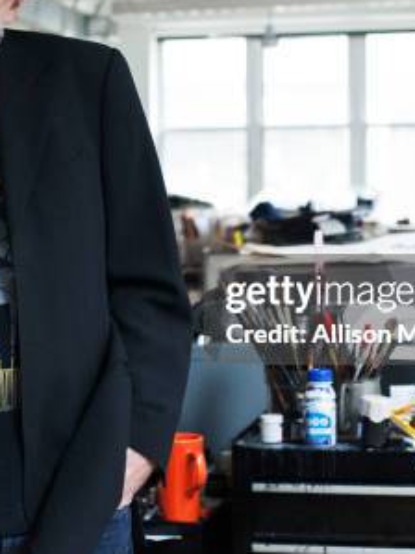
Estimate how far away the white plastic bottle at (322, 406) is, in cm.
274.6
